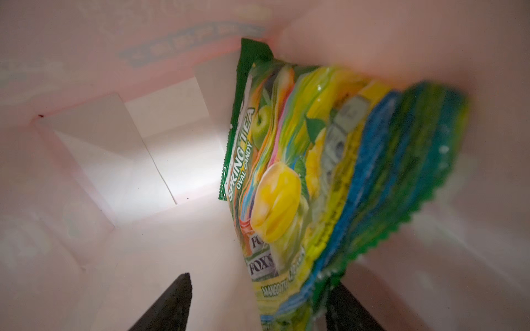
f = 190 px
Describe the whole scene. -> A colourful candy packet with green ends and pictures of yellow fruit stands inside a pale pinkish container or bag. Two dark gripper fingertips reach in from the bottom edge, close to the packet. A pale rectangular patch shows on the left side of the surface behind it.
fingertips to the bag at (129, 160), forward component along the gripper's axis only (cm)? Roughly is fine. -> 12cm
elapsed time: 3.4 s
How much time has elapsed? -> The elapsed time is 3.4 s.
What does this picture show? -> It shows a bright yellow, green and blue candy packet inside a pale pink container or bag, with two dark gripper tips at the bottom.
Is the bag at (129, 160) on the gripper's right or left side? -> left
